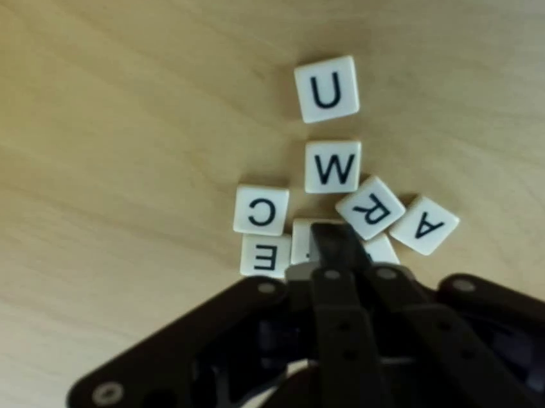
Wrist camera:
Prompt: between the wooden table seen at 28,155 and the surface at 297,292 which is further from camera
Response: wooden table seen at 28,155

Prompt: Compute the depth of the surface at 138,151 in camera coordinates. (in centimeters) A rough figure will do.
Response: 16

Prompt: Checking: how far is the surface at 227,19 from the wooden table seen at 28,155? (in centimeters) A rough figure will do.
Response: 8

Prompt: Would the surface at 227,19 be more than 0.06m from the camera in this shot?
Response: yes

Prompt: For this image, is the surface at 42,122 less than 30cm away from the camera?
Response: yes

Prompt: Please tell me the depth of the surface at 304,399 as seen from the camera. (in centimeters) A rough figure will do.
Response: 9

